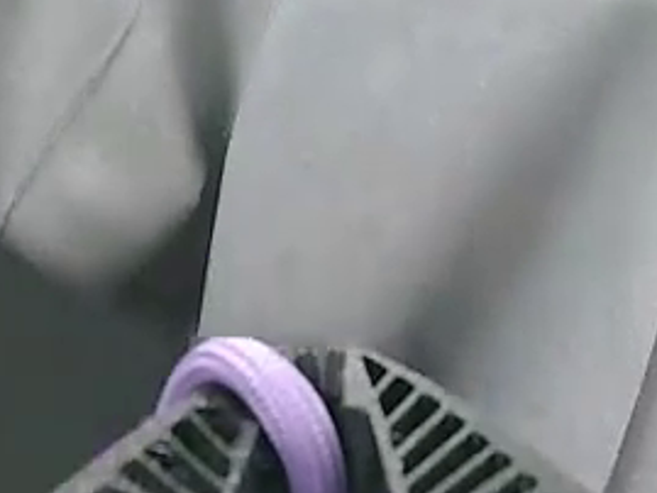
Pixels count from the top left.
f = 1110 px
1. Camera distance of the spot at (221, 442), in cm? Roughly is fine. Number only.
12
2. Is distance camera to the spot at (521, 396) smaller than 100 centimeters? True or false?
true
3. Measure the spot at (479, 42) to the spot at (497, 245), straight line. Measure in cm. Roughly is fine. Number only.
15
